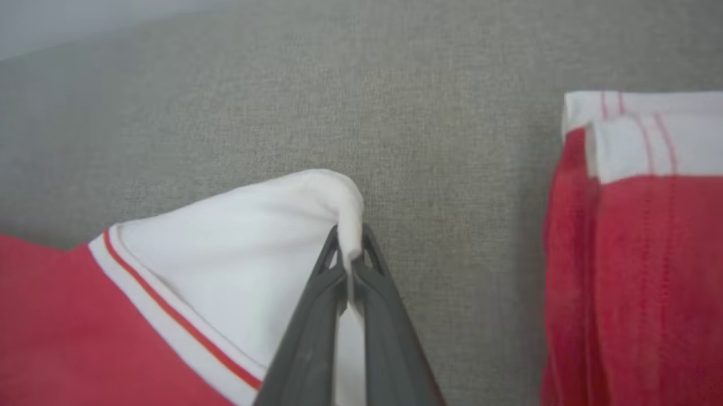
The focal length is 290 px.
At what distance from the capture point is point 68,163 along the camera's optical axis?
189 mm

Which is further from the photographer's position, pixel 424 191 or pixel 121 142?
pixel 121 142

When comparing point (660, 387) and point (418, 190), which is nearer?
point (660, 387)

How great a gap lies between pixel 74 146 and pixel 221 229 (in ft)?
0.527

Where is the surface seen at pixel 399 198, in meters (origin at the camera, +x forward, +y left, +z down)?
(0.137, -0.018, -0.002)

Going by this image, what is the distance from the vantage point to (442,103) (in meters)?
0.149

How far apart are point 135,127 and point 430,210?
0.660 feet

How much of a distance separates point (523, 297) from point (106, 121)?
27.9cm

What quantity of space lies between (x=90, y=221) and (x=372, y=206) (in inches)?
6.95

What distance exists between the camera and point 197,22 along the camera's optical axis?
8.62 inches

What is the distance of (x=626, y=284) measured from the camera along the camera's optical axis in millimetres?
75

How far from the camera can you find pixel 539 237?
0.395 feet

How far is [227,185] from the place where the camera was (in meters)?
0.156

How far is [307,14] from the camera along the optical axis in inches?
7.67

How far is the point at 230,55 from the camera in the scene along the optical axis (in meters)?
0.194

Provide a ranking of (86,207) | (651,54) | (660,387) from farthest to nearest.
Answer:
1. (86,207)
2. (651,54)
3. (660,387)

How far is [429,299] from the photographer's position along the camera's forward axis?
4.80 inches

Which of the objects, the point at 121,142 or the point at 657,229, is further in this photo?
the point at 121,142

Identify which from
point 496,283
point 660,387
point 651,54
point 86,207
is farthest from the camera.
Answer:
point 86,207

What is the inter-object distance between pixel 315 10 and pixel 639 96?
0.192 m

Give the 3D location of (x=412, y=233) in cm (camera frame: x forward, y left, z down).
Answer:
(13.1, -2.4, 1.4)

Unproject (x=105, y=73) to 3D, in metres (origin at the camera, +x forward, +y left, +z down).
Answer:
(0.218, 0.207, -0.105)

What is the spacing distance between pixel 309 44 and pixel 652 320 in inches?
8.17
